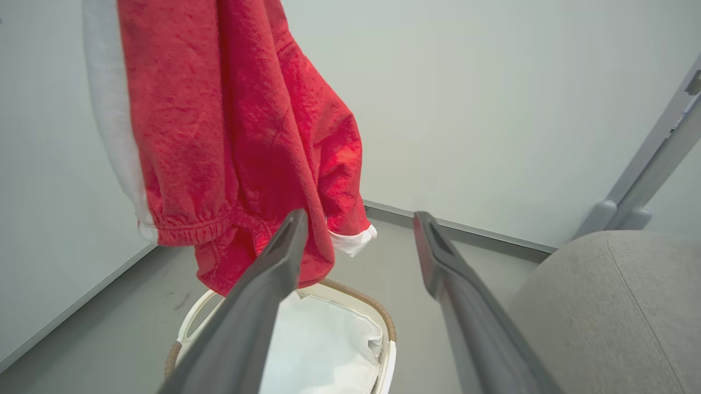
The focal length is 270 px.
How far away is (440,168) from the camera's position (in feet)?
2.072

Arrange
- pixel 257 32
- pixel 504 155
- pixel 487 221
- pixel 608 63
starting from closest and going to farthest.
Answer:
pixel 257 32 < pixel 608 63 < pixel 504 155 < pixel 487 221

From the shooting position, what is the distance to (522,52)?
457 mm

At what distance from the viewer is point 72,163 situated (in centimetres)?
42.8

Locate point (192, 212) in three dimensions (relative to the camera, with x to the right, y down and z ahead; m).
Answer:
(-0.085, 0.009, 0.143)

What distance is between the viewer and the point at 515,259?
27.55 inches

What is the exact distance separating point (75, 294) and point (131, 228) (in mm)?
147

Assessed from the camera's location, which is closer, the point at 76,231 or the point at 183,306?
the point at 76,231

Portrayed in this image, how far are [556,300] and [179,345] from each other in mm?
506

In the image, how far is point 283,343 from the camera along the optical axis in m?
0.463

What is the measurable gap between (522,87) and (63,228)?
0.850m

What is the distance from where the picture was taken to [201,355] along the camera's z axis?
0.185ft

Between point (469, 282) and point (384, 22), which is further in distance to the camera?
point (384, 22)

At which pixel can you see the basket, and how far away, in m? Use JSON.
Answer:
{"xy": [378, 323], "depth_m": 0.428}

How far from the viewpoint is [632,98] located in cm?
43.6

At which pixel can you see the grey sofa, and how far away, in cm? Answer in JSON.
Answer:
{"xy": [613, 306], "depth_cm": 26.2}

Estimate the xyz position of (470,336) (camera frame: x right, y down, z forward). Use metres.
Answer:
(0.028, 0.032, 0.061)

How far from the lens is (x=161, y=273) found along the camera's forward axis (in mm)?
638

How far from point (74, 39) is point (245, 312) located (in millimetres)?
583
